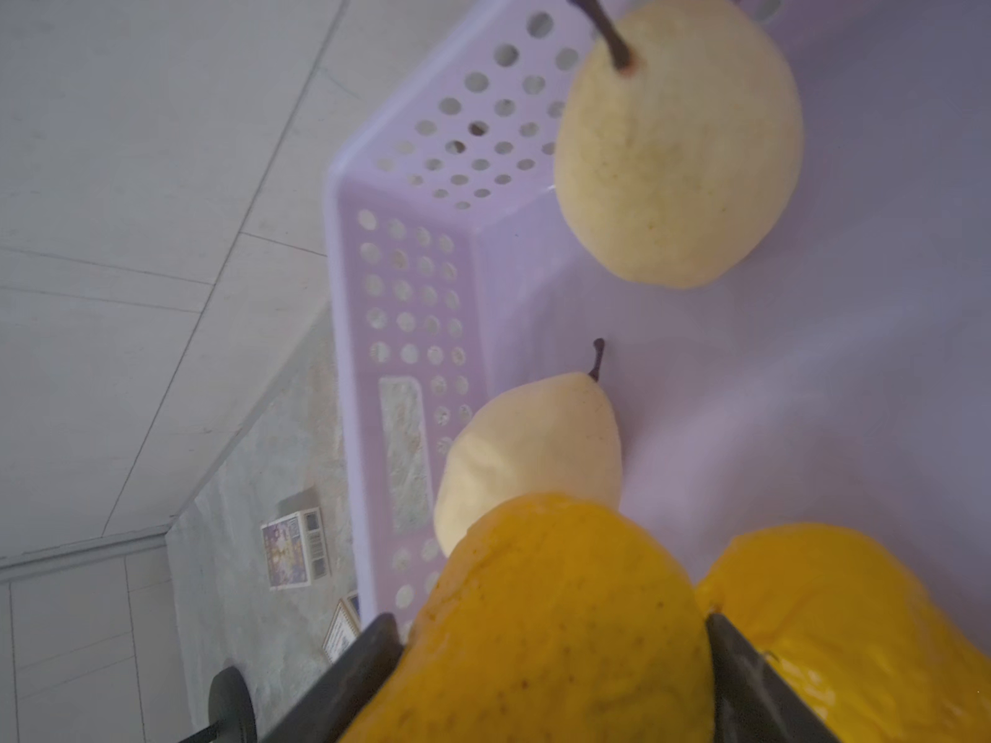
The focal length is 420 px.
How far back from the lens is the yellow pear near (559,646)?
Approximately 0.069 m.
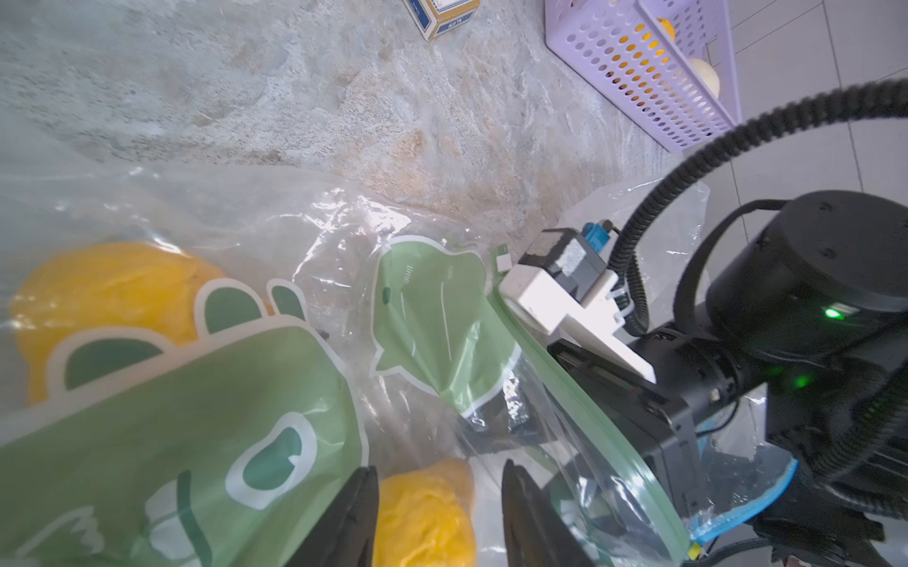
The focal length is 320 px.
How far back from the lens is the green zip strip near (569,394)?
Approximately 0.136 m.
